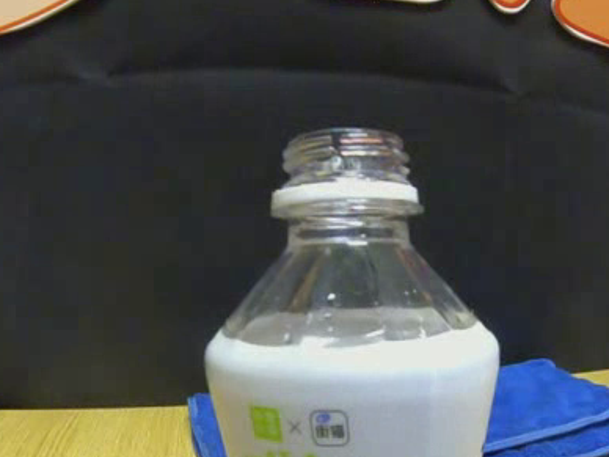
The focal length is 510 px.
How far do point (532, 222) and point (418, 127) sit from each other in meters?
0.140

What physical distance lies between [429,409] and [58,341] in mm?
377

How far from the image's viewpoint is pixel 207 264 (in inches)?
15.16

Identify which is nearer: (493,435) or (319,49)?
(493,435)

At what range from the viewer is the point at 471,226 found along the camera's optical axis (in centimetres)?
40.6

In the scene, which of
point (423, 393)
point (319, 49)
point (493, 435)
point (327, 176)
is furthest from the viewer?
point (319, 49)

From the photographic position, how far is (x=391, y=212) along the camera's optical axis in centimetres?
9.6

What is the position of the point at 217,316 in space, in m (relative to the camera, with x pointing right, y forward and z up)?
(-0.071, 0.392, -0.078)

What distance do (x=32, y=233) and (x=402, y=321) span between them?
1.179ft

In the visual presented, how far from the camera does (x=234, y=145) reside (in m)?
0.374

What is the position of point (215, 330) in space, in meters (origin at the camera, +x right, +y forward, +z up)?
(-0.073, 0.394, -0.091)

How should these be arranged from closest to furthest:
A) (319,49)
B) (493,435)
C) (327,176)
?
(327,176) → (493,435) → (319,49)

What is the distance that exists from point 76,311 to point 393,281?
1.152 feet

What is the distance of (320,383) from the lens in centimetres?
7.6

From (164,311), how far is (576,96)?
0.415 meters

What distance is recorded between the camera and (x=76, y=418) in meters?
0.362

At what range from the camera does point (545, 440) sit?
0.261 m

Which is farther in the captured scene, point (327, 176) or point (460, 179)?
point (460, 179)

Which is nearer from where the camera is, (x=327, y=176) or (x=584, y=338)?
(x=327, y=176)

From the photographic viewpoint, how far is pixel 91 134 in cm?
35.4

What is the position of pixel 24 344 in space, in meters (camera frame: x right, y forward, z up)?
(-0.239, 0.366, -0.096)

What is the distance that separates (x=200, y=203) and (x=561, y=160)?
31.0 centimetres

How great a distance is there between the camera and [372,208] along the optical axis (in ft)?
0.312
